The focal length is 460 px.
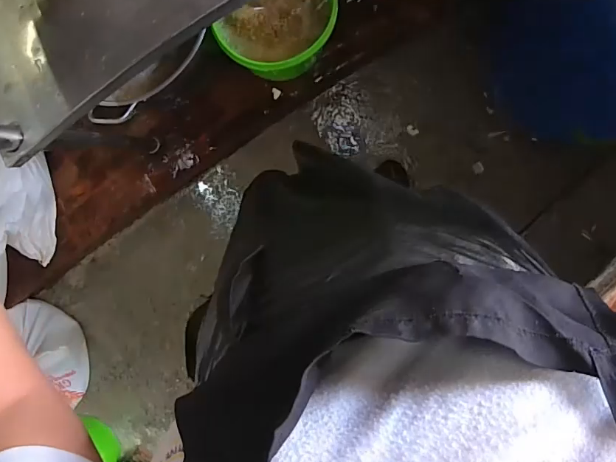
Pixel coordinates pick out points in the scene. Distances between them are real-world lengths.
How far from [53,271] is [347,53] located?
116.2 cm

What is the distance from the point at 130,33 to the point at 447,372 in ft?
1.861

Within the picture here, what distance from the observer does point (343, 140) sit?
1.393m

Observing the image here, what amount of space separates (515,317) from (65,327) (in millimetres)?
1634

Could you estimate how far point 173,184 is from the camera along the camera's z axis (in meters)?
1.335

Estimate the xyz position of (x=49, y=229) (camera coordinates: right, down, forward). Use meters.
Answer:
(-0.827, 0.021, 1.285)

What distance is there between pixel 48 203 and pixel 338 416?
4.403ft

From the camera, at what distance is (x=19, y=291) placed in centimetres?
131.1

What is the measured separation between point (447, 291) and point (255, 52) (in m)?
0.884

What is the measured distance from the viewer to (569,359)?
17.9cm

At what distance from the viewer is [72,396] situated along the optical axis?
150.7 centimetres

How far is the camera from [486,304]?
0.626ft

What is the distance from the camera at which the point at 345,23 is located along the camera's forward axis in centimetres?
124.6

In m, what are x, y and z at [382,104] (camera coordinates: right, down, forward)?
(0.227, -0.388, 1.351)

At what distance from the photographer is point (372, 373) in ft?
0.741

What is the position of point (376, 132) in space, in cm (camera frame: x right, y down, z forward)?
(21.4, -30.8, 138.8)

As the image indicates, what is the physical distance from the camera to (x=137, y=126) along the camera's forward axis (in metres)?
1.206
